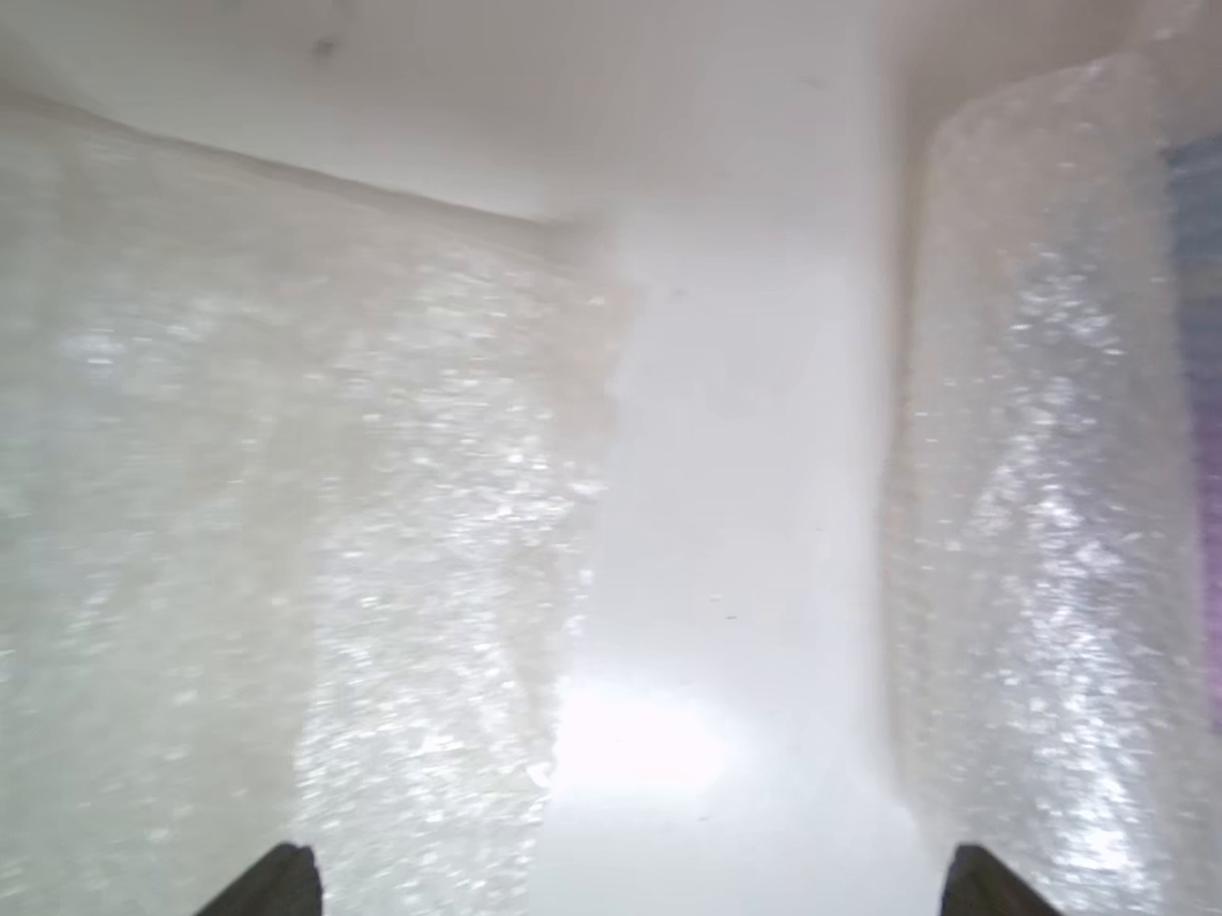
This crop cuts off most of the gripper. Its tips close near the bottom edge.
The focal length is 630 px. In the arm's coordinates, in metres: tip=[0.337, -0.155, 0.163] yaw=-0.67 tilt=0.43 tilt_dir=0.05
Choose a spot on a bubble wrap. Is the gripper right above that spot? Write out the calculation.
Bubble wrap: at (165, 420)
Going straight down, the gripper lands at: (500, 588)
Offset right in the picture ≈ -0.097 m
Offset up in the picture ≈ 0.057 m
Picture right, in the arm's axes = (cos(yaw), sin(yaw)) = (cos(-0.67), sin(-0.67)) = (0.784, -0.621)
Picture up, in the arm's axes = (-sin(yaw), cos(yaw)) = (0.621, 0.784)
Move = offset right · picture right + offset up · picture up = -0.097 · (0.784, -0.621) + 0.057 · (0.621, 0.784) = (-0.041, 0.105) m
Target = tip + move = (0.337, -0.155) + (-0.041, 0.105) = (0.296, -0.050) m
Length of the move = √((-0.041)² + 0.105²) = 0.113 m
Lined up (within 0.02 m)? 0.113 ≥ 0.02, so no
